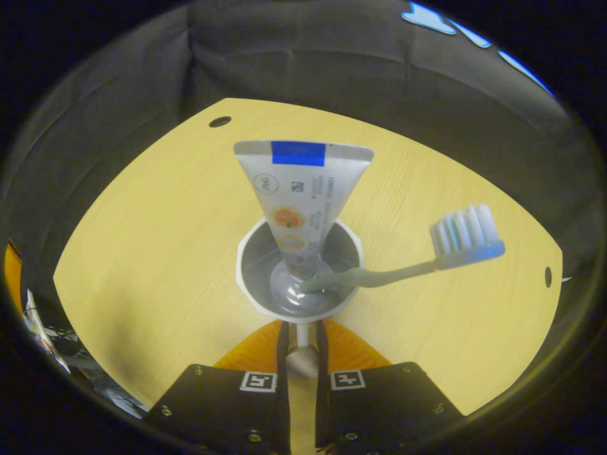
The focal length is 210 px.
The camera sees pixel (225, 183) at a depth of 326 millimetres.
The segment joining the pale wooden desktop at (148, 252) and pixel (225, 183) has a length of 188 millimetres.
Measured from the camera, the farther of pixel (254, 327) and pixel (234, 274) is pixel (234, 274).
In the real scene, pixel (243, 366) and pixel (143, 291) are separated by 266 millimetres, point to point.
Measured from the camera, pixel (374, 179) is 330 millimetres away.
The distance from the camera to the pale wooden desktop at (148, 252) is 259 millimetres.
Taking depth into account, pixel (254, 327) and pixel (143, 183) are 405 millimetres apart.
